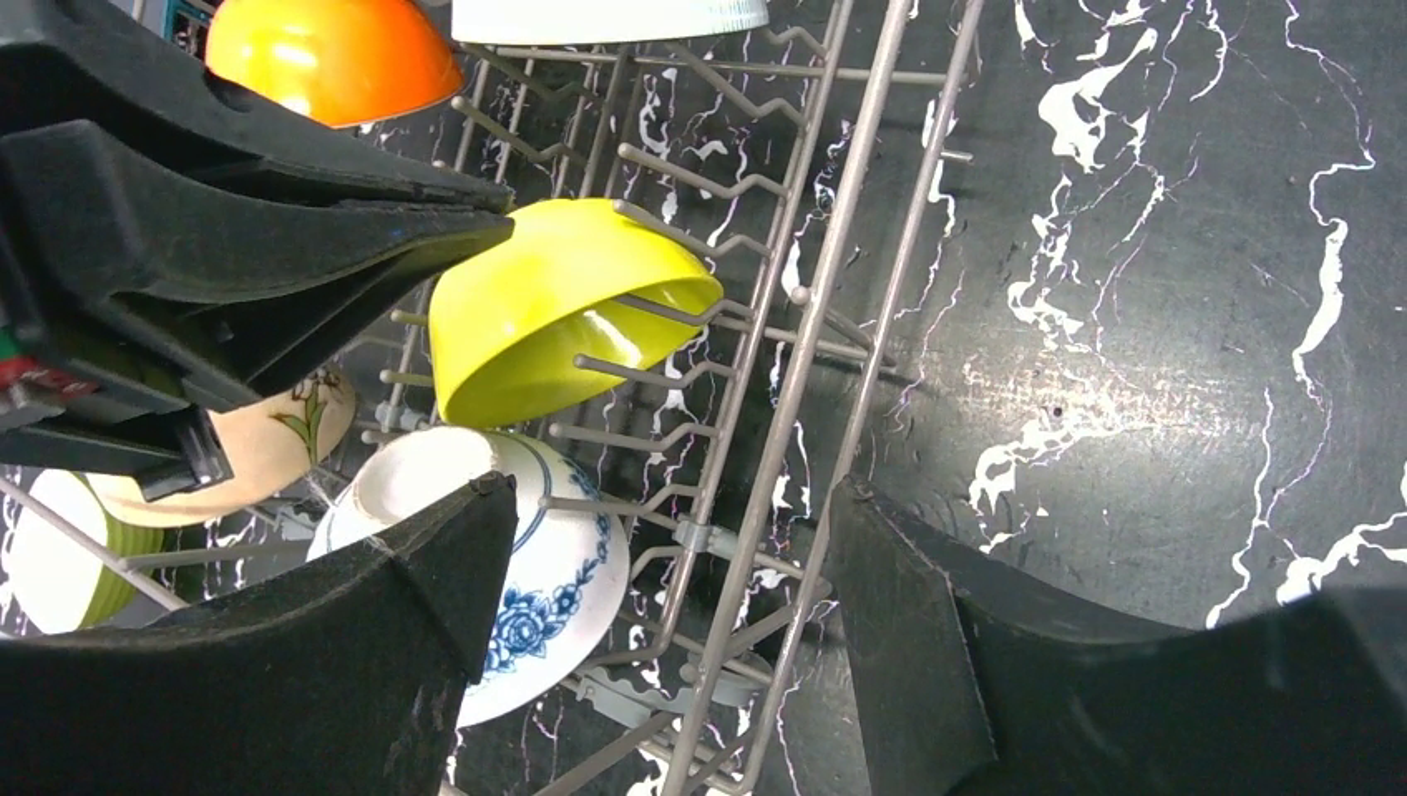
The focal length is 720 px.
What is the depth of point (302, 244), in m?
0.132
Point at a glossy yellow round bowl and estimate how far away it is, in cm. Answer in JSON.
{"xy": [525, 314], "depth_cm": 21.7}
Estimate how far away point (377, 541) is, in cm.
10.4
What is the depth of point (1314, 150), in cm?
25.7
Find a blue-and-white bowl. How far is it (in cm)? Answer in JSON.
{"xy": [569, 567], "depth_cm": 23.6}
